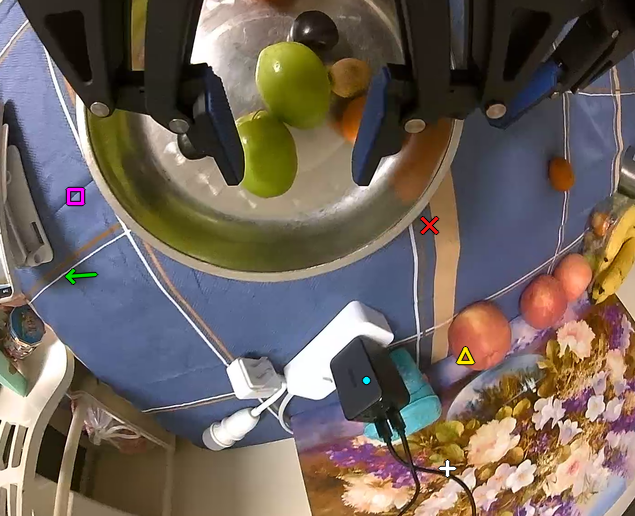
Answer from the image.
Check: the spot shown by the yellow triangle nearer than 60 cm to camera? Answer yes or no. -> yes
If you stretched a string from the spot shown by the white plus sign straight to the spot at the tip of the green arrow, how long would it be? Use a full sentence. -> The distance separating the spot shown by the white plus sign and the spot at the tip of the green arrow is roughly 45.4 cm.
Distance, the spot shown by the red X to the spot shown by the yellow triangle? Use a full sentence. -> distance from the spot shown by the red X to the spot shown by the yellow triangle is roughly 15.9 cm
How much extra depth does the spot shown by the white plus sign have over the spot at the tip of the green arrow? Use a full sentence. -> From the camera, the spot shown by the white plus sign is more distant than the spot at the tip of the green arrow by 6.0 cm.
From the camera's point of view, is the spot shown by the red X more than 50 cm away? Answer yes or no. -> no
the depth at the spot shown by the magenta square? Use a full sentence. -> The camera is separated from the spot shown by the magenta square by 14.6 cm.
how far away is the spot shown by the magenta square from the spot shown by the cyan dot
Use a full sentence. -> The vector from the spot shown by the cyan dot to the spot shown by the magenta square has a length of 26.3 cm.
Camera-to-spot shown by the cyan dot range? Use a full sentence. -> In this image, the depth of the spot shown by the cyan dot is roughly 19.4 cm.
